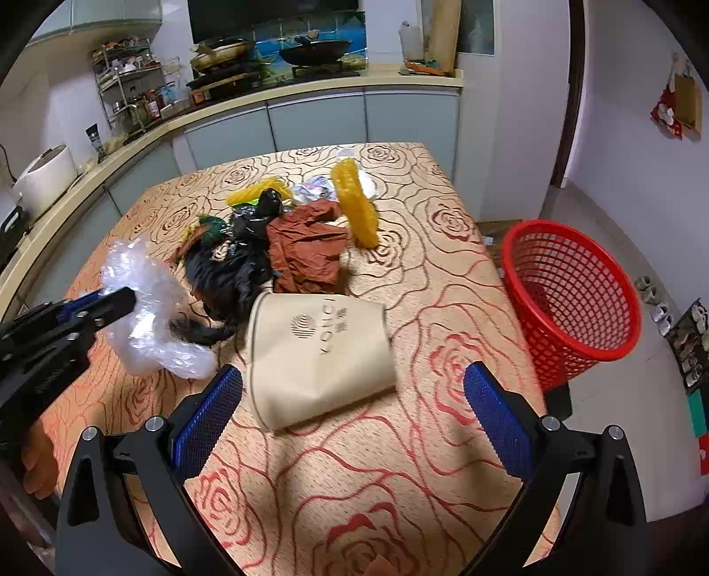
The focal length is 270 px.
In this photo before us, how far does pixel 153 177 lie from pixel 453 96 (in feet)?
3.880

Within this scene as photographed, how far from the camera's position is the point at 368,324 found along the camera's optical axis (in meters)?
0.151

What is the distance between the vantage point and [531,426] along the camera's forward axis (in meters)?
0.063

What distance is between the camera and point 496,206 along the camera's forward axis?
0.923 metres

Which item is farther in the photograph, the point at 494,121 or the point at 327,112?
the point at 327,112

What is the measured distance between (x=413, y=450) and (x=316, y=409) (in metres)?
0.065

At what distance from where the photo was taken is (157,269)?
0.160 meters

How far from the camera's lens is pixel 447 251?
25.6 centimetres

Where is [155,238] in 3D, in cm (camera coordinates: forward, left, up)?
(33.4, 30.3, 8.1)

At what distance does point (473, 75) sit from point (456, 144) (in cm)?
34.3

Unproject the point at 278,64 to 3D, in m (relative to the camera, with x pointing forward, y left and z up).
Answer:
(1.049, 0.396, 1.215)

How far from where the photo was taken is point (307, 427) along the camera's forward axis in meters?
0.159

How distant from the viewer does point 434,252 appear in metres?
0.257

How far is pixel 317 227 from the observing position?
213 millimetres

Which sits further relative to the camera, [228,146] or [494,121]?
[228,146]

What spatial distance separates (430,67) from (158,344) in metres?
1.250

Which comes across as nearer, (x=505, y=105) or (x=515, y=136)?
(x=505, y=105)

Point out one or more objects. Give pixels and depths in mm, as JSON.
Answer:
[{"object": "beige paper bag", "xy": [317, 350], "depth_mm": 155}, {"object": "orange rose-pattern cloth", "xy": [399, 488], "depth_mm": 128}, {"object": "red basket", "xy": [572, 297], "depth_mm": 317}]
